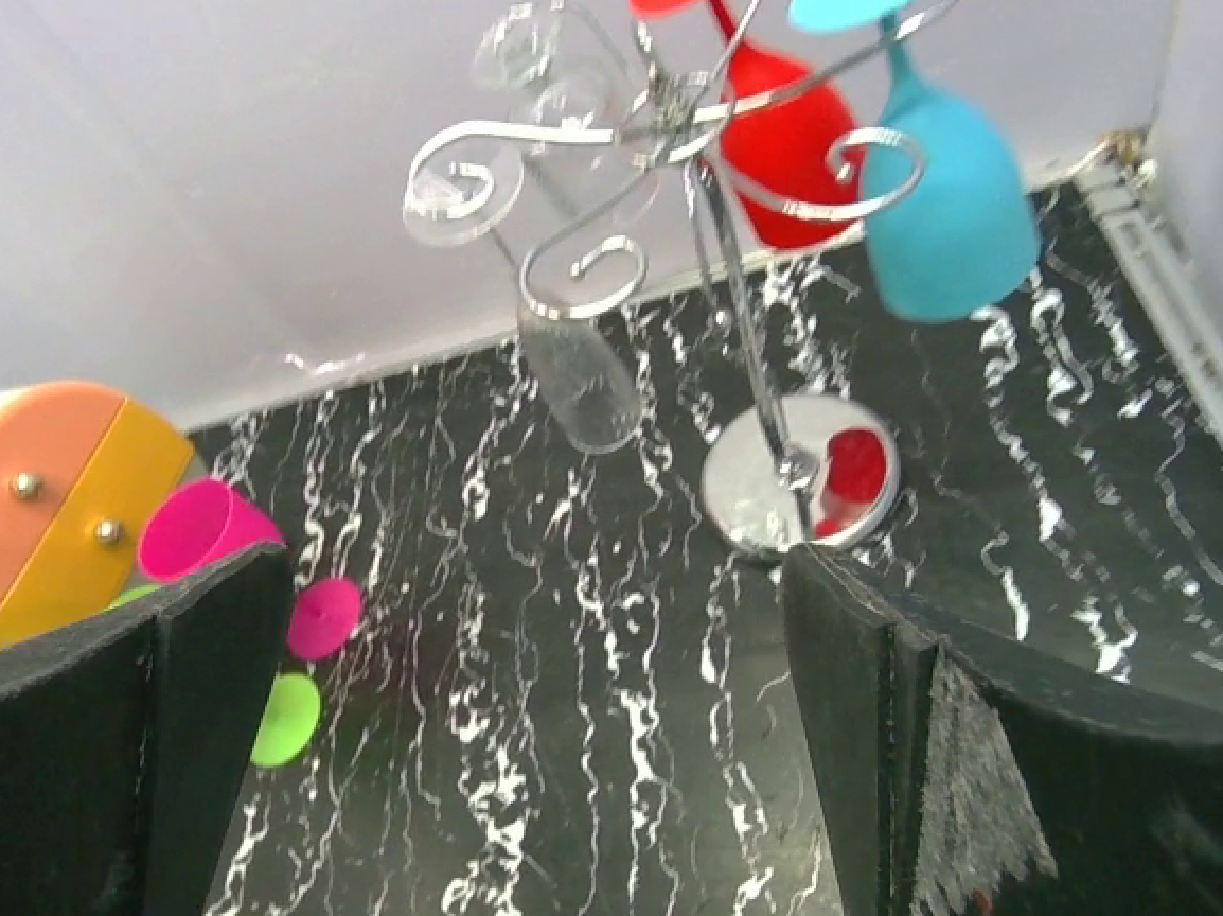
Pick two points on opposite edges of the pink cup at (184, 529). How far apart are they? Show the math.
True size ≈ 9.0 cm
Edge pixels: (138, 547), (253, 505)
Size in the image = √((253 − 138)² + (547 − 505)²) = 122 px
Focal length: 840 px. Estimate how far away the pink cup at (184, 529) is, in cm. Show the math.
Depth = focal length × true size / size in the image = 840 × 9.0 / 122 = 62.0 cm
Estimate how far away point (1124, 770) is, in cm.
6.0
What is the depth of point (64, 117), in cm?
67.2
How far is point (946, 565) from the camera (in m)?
0.544
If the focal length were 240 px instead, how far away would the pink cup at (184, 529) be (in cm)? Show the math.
Depth = focal length × true size / size in the image = 240 × 9.0 / 122 = 17.7 cm
